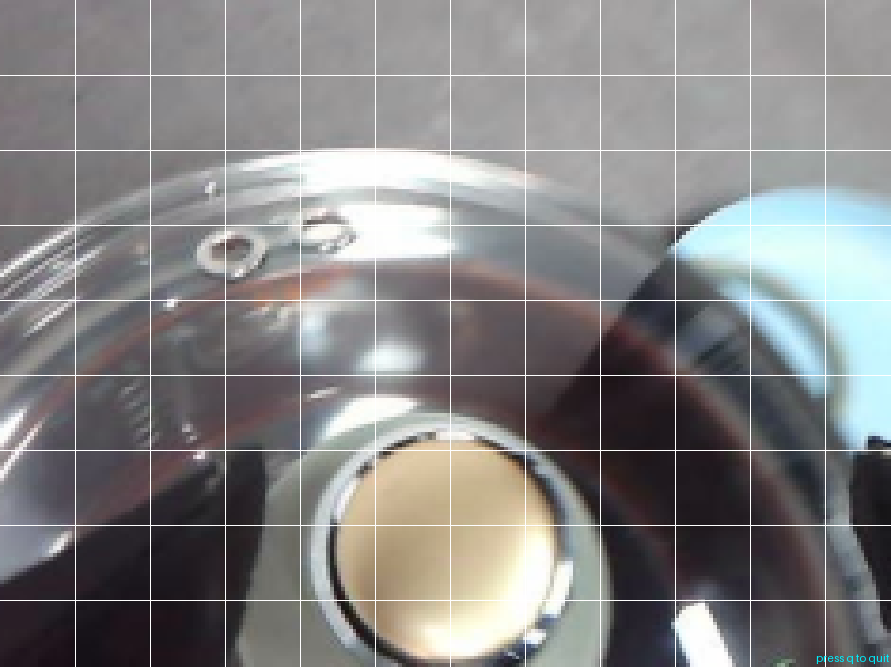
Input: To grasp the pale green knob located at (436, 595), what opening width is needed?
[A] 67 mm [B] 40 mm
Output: [B] 40 mm
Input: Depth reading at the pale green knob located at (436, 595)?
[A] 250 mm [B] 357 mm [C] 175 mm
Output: [C] 175 mm
